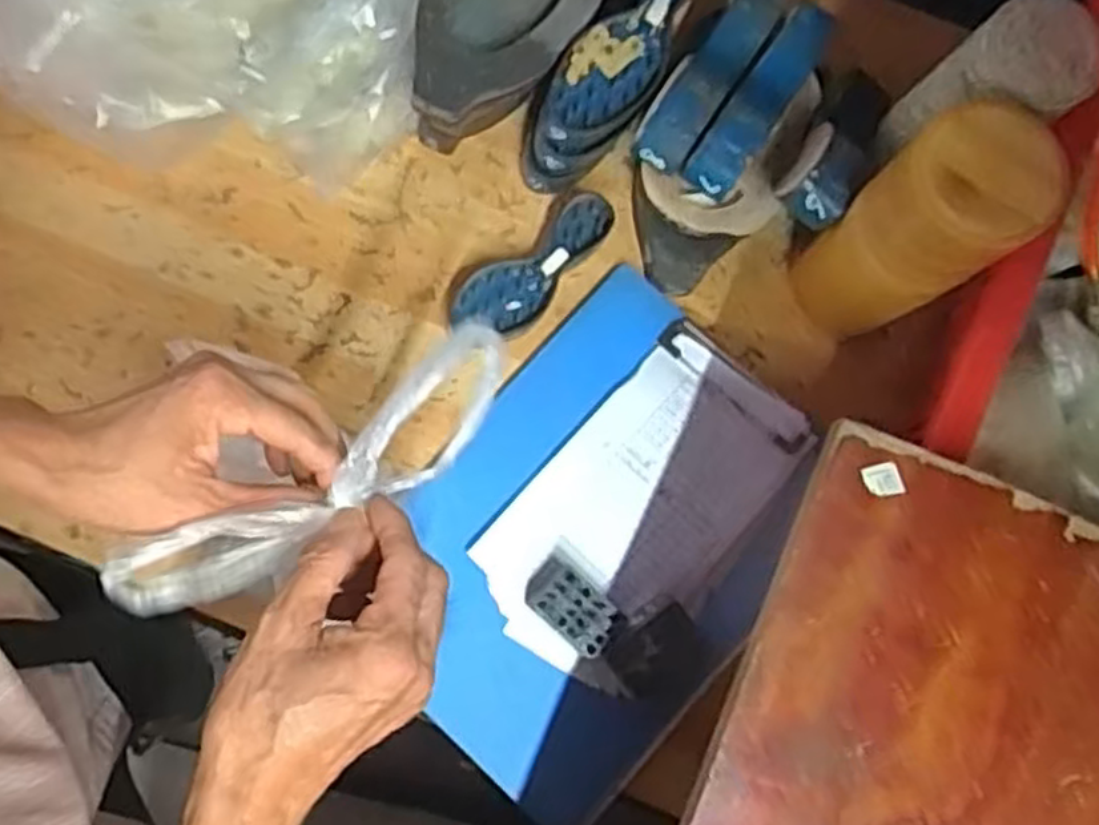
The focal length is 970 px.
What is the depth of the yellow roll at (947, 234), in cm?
56.4
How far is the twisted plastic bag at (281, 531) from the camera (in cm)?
43.7
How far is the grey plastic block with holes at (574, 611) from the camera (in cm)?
61.1
